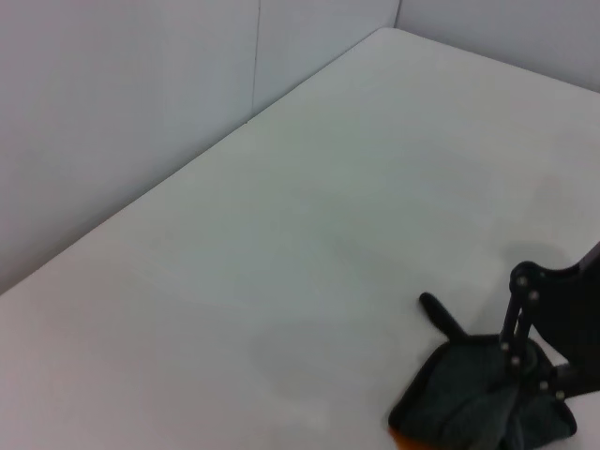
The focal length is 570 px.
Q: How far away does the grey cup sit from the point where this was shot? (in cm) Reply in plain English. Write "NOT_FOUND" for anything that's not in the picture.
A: NOT_FOUND
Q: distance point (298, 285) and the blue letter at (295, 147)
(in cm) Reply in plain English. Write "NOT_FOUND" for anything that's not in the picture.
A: NOT_FOUND
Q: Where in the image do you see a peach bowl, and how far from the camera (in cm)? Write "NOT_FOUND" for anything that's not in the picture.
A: NOT_FOUND
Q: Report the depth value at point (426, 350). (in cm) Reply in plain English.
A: 41.6 centimetres.
